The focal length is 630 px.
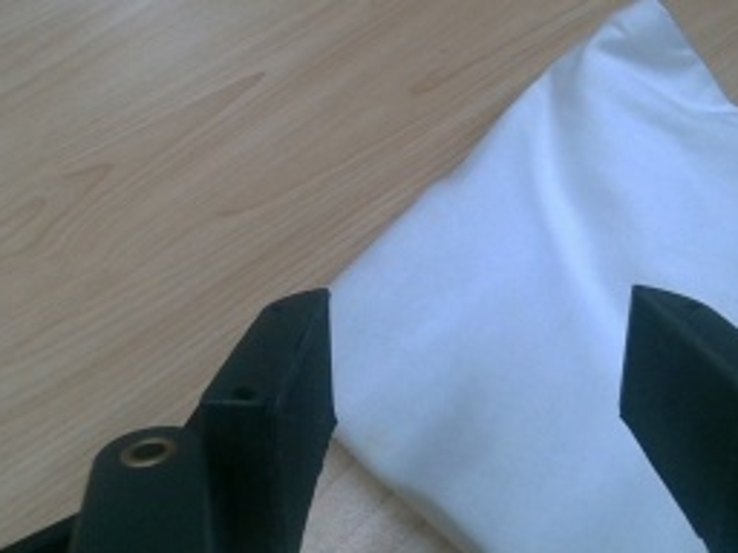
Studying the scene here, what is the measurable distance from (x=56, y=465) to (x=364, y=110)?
162mm

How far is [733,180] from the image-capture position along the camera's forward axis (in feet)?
0.713

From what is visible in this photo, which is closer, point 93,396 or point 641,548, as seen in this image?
point 641,548

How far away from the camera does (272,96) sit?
257 mm

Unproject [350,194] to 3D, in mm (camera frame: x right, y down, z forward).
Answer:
(-6, -29, 225)

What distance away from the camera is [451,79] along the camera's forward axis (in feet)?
0.841

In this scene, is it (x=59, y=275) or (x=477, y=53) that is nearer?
(x=59, y=275)

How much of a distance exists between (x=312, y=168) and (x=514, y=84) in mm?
90

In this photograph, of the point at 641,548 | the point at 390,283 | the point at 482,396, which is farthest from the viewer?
the point at 390,283

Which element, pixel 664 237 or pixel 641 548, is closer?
pixel 641 548

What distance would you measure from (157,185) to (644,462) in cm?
18.6

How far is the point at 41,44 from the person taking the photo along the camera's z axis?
284 millimetres

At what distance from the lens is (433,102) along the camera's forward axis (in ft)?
0.819

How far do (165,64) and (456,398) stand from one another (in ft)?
0.623

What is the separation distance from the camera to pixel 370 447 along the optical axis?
172 millimetres

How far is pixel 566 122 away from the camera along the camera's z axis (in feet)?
0.757

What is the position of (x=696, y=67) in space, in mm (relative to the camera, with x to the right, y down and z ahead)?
(133, -85, 247)

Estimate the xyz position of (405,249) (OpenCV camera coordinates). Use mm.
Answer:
(12, -9, 209)

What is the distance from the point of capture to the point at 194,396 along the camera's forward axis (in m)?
0.185

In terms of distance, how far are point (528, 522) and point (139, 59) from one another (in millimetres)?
239

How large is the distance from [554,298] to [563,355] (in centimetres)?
2.0

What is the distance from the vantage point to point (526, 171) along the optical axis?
8.63 inches

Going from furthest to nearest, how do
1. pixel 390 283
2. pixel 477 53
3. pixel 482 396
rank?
pixel 477 53 > pixel 390 283 > pixel 482 396
